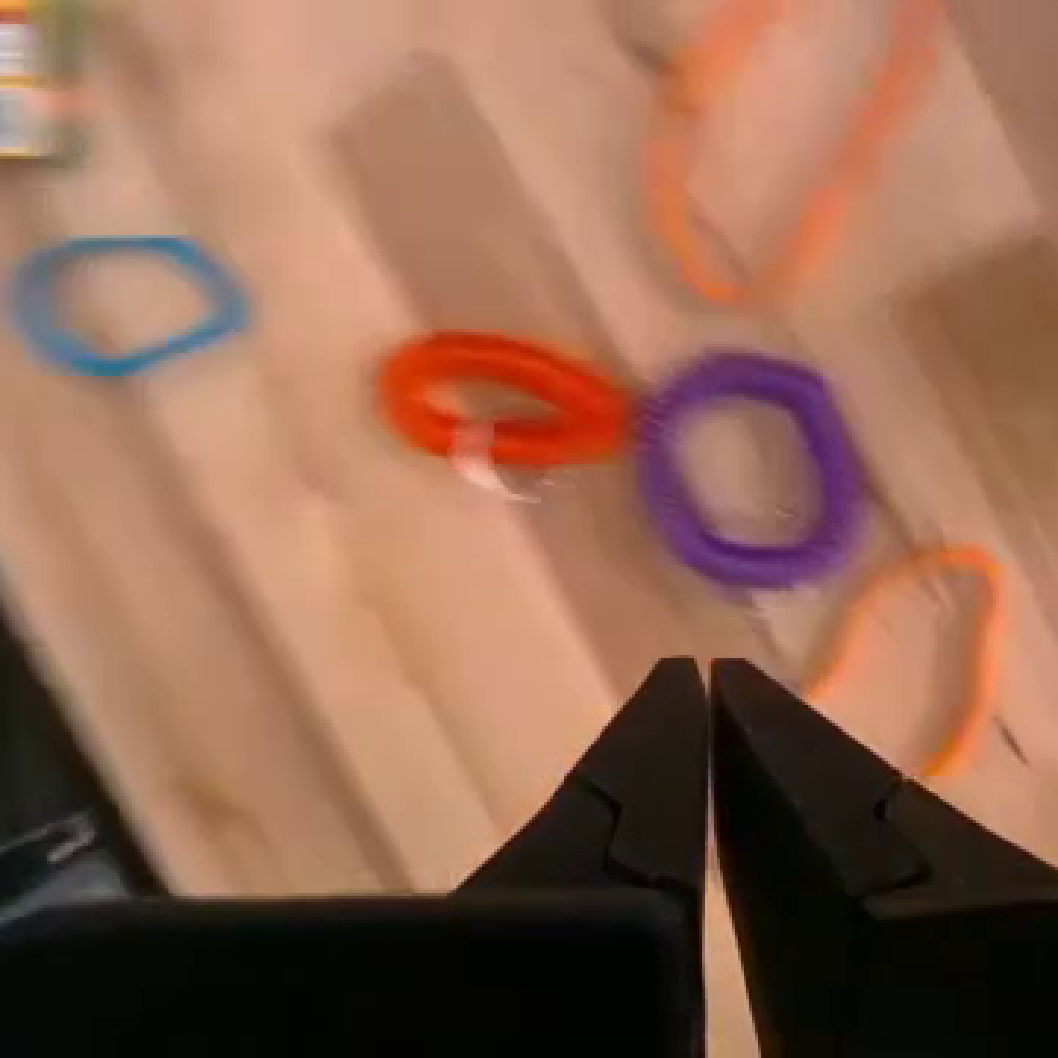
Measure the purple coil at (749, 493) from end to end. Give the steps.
Real size ≈ 4.9 cm
Edges: (749, 354), (749, 586)
Apparent size = 586 − 354 = 232 px
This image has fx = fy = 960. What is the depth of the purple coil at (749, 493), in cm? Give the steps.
Distance from the camera = focal length × real size ÷ apparent size = 960 × 4.9 ÷ 232 = 20.3 cm
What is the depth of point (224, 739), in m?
0.283
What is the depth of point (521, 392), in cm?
21.6
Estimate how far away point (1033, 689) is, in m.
0.194
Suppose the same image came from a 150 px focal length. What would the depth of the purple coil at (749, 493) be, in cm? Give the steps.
Distance from the camera = focal length × real size ÷ apparent size = 150 × 4.9 ÷ 232 = 3.2 cm
